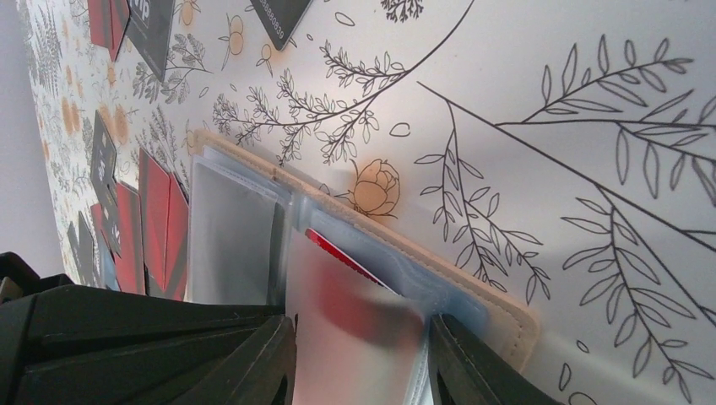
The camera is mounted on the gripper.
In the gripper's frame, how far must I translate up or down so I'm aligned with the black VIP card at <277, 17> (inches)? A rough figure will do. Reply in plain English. The TCP, moving up or down in gripper coordinates to center on the black VIP card at <277, 17>, needs to go 3 in up.
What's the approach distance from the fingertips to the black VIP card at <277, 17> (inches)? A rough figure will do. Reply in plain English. Along the tool axis, the black VIP card at <277, 17> sits beyond the tool tip by 3 in.
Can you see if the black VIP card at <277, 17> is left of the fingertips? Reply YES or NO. YES
